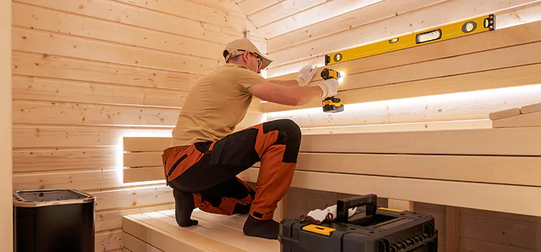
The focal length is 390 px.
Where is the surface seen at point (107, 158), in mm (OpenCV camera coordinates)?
(-1075, 212, 2564)

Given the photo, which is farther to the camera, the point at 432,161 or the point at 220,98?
the point at 220,98

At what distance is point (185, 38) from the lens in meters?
2.97

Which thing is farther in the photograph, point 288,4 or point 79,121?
point 288,4

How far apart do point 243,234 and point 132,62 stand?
1.48m

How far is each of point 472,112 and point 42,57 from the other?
100 inches

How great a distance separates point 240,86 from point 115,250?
1441mm

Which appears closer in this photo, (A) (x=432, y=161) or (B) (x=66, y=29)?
(A) (x=432, y=161)

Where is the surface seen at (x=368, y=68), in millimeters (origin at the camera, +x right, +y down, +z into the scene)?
(659, -387, 2617)

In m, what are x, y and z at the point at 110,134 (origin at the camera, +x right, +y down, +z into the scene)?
(-1.06, 0.05, 2.57)

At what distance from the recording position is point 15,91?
2.25 m

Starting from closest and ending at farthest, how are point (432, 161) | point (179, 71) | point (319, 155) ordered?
point (432, 161) → point (319, 155) → point (179, 71)

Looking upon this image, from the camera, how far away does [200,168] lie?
1.88m

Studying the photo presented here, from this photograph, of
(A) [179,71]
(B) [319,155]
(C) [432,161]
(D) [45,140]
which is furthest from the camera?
(A) [179,71]

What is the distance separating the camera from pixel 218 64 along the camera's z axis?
3158 millimetres

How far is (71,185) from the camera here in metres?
2.41

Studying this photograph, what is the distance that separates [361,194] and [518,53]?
109 centimetres

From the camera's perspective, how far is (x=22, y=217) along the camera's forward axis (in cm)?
175

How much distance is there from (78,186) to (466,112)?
238 centimetres

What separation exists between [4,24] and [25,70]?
2.69ft

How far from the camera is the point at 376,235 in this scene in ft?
3.81

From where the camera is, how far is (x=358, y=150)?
179cm

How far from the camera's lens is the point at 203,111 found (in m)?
2.06
